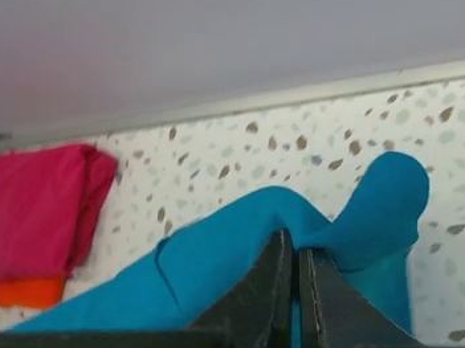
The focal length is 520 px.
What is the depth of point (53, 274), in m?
0.674
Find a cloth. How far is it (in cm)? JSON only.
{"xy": [32, 203], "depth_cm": 72.8}
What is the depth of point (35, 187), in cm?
74.0
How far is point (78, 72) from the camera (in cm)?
68.3
